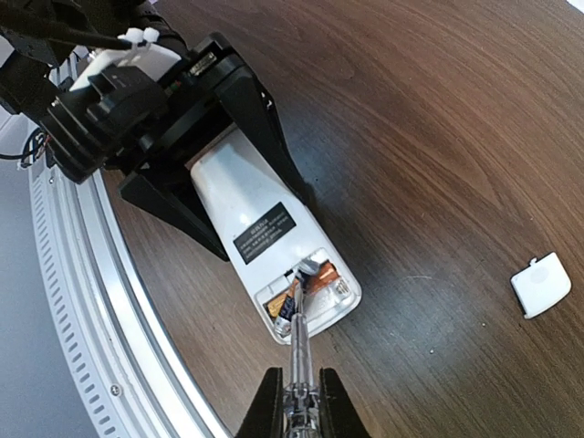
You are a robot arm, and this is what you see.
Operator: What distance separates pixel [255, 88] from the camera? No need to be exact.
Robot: 14 centimeters
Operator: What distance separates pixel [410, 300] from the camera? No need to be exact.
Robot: 20 centimeters
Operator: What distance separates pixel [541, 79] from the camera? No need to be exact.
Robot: 24 centimeters
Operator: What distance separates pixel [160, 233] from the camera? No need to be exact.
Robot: 26 centimeters
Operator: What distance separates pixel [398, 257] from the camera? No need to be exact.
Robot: 21 centimeters
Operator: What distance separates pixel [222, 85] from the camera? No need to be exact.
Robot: 14 centimeters
